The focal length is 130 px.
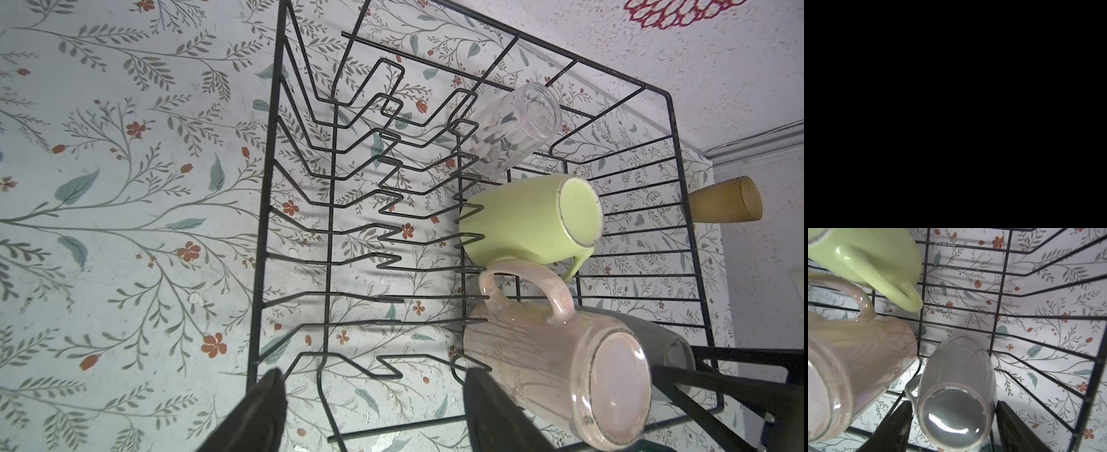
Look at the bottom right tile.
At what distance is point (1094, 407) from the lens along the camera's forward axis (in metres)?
0.203

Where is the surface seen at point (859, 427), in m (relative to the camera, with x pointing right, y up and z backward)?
(-0.202, -0.168, -0.256)

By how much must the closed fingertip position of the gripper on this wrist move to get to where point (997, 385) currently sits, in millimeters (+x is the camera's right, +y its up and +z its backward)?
(71, -23, -118)

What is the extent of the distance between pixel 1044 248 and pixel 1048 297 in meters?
0.065

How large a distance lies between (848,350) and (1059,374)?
0.267 metres

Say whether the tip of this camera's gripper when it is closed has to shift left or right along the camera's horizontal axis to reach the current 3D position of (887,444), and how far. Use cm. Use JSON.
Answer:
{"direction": "left", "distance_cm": 3.1}

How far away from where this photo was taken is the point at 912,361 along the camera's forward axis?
18.5 cm

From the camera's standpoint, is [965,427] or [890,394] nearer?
[965,427]

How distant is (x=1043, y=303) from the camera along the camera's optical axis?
7.41 inches

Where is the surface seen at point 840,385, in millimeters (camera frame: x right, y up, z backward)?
(-76, -28, -80)

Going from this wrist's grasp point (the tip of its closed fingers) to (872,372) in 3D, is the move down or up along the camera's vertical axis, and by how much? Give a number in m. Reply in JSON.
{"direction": "up", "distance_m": 0.023}

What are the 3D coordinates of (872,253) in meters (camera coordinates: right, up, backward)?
(-0.068, 0.065, -0.096)

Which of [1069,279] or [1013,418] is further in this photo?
[1069,279]

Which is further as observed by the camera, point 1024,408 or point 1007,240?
point 1024,408

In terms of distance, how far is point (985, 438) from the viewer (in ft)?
0.275

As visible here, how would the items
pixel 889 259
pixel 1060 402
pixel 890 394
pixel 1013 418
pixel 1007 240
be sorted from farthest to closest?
pixel 890 394 → pixel 1060 402 → pixel 1007 240 → pixel 889 259 → pixel 1013 418

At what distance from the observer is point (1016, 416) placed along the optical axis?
0.078 meters

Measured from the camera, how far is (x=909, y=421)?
9.2 cm

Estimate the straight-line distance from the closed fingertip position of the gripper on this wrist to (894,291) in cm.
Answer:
10.7

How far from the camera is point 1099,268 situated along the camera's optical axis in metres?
0.175

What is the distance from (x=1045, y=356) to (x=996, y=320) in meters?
0.091

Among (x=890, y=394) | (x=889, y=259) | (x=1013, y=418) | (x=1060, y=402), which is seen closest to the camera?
(x=1013, y=418)

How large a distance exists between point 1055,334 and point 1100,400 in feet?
0.394

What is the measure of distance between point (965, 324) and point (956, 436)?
0.485 feet

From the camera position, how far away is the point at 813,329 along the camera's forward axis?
0.270 ft

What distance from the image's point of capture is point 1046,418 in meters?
0.214

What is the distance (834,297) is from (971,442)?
0.301 m
